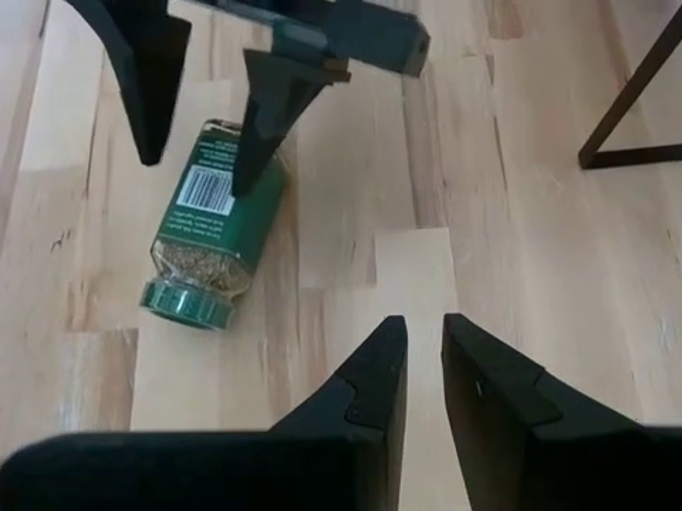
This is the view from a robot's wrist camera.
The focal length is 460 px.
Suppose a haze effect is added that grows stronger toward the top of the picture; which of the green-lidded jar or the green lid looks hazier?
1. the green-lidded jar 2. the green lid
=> 1
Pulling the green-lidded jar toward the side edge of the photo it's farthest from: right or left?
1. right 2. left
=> 1
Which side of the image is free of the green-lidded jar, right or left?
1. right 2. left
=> 1
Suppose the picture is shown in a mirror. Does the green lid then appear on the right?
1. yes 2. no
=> 1
